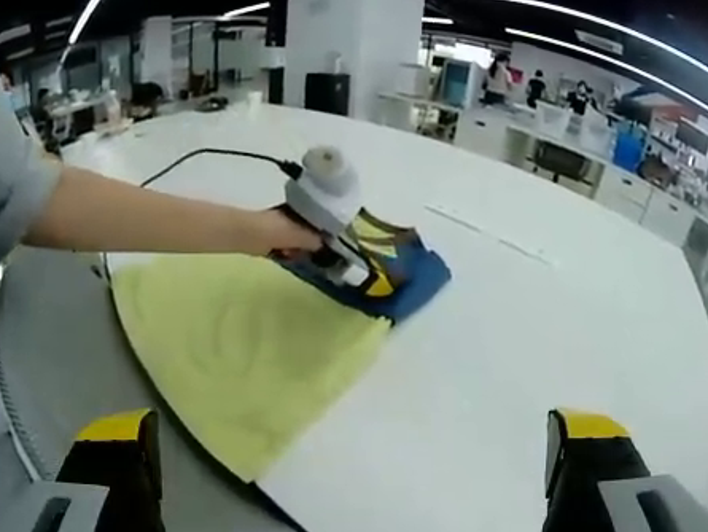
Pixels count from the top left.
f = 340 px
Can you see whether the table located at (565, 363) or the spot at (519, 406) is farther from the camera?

the table located at (565, 363)

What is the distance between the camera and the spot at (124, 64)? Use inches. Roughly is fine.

around 164in

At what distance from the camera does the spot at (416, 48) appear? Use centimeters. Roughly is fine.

around 304cm

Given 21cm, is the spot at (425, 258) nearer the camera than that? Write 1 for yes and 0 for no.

0

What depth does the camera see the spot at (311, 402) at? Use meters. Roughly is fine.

around 0.30m

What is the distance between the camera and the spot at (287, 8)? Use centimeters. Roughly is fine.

around 282cm

